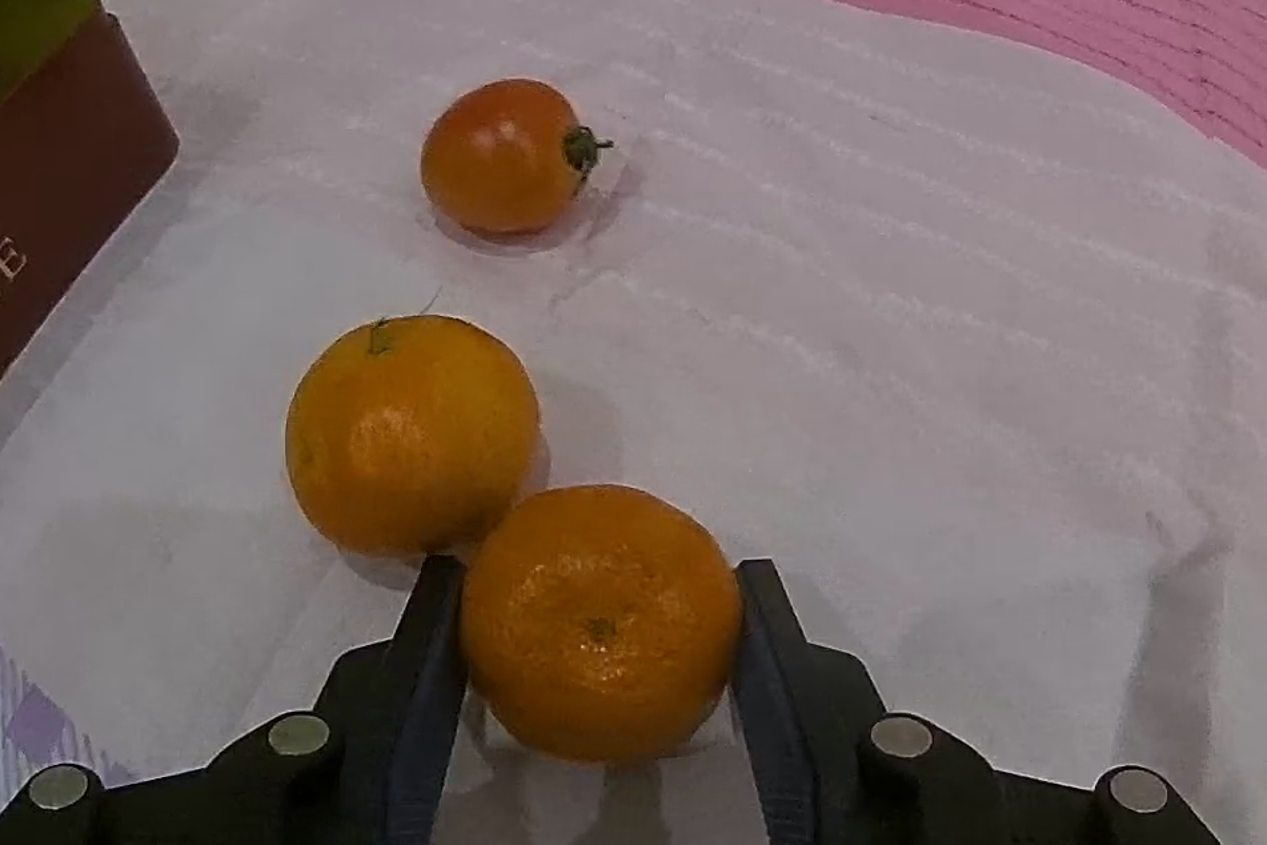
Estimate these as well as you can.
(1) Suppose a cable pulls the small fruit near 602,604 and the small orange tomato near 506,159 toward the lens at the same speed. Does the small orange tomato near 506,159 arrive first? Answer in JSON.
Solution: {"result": "no"}
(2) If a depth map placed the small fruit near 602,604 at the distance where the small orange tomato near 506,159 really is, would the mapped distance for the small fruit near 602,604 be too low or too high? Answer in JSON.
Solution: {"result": "too high"}
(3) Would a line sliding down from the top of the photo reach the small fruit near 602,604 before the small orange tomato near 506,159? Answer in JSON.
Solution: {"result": "no"}
